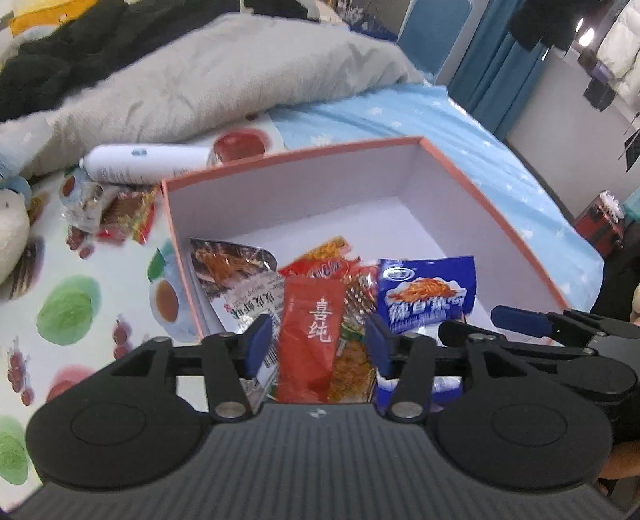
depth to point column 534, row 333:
17.8 cm.
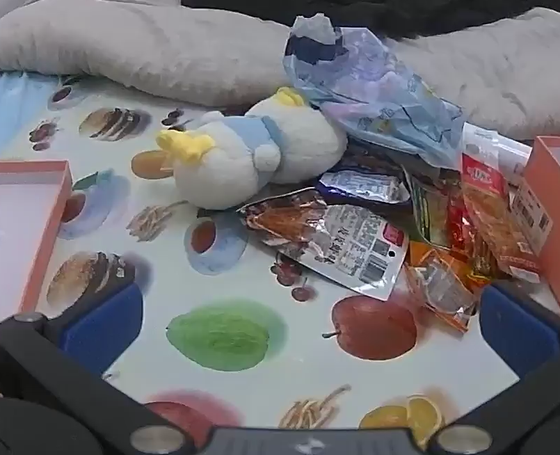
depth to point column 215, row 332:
48.1 cm.
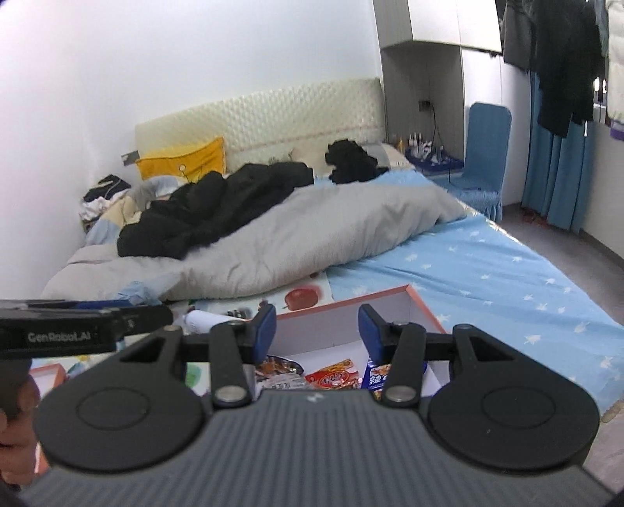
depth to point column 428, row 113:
196.8 cm.
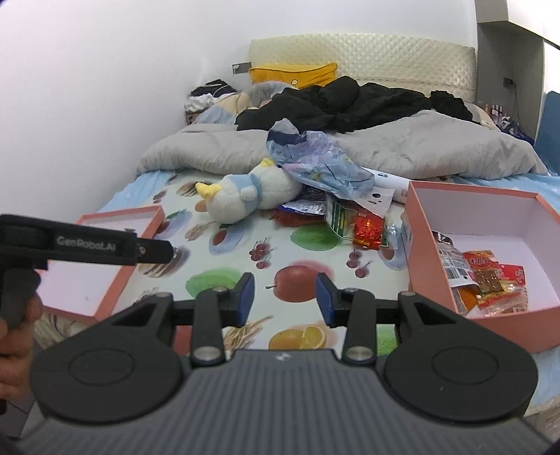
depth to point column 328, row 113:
87.5 cm.
